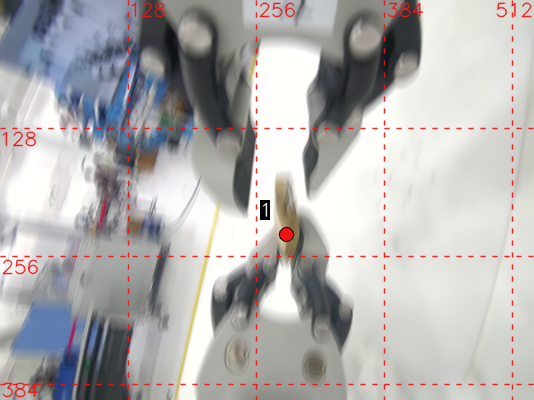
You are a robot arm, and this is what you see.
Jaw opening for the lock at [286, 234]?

0.6 inches

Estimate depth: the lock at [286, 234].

5.3 inches

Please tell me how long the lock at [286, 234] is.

2.1 inches

